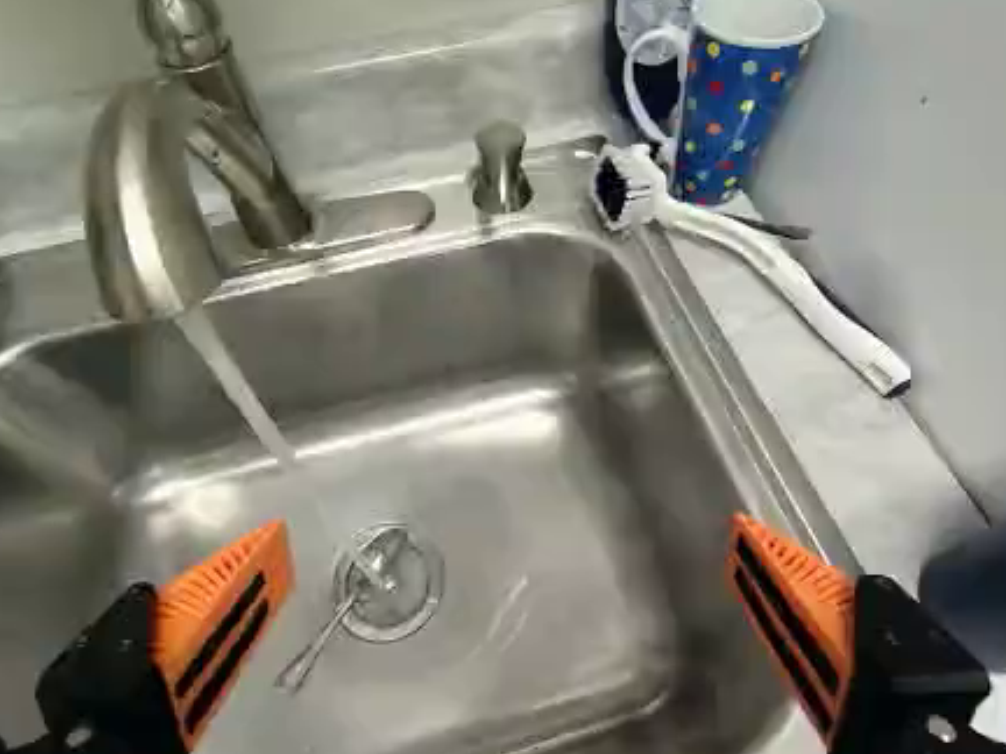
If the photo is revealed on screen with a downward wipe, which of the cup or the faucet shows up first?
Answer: the cup
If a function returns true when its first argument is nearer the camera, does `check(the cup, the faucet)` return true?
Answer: no
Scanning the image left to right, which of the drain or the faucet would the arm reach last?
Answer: the drain
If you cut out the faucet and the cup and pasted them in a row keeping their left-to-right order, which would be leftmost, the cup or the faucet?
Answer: the faucet
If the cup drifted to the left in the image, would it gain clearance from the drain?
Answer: no
